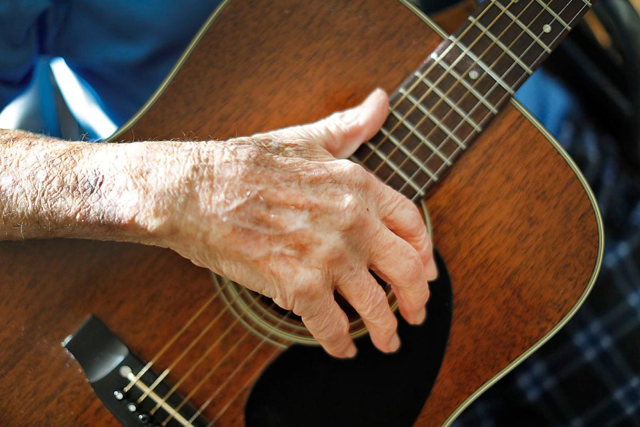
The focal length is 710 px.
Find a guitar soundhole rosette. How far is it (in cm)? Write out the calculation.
Position in the image: (284, 319)
Edge pixels: (236, 315), (396, 298)
Apparent size = sqrt((396 - 236)^2 + (315 - 298)^2) = 161 px
Real size: about 11.5 cm
Depth = focal length * real size / apparent size = 710 * 11.5 / 161 = 50.7 cm
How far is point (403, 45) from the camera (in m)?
0.529
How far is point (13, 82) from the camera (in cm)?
60.1
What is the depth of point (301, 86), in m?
0.526
